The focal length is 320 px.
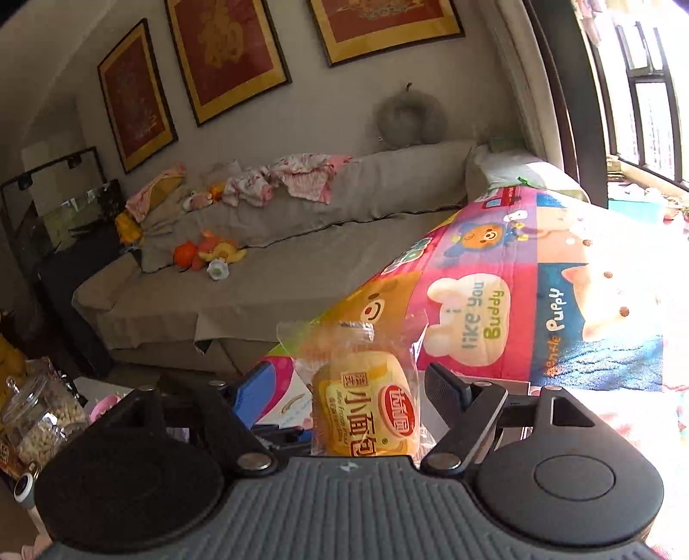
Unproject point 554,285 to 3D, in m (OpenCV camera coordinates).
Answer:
(0.295, -0.010, 0.395)

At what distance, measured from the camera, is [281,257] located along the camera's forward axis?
52.87 inches

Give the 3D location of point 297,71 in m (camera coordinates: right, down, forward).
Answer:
(-0.268, -1.152, 1.377)

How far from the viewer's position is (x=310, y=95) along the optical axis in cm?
142.9

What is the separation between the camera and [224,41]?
1.334 m

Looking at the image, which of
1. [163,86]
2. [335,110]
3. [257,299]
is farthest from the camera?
[163,86]

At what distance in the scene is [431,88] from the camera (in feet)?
4.087

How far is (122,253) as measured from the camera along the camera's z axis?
6.406 feet

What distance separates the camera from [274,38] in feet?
4.223

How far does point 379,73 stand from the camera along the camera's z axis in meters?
1.284

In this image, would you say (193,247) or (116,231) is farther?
(116,231)

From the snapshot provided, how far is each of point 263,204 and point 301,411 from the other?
1.280 metres

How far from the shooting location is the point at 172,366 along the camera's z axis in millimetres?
1489

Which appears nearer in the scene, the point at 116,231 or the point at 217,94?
the point at 217,94

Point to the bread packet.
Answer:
[366,401]

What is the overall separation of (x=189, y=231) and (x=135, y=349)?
778 mm

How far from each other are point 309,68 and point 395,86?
46.1 centimetres

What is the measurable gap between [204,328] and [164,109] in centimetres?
159.5
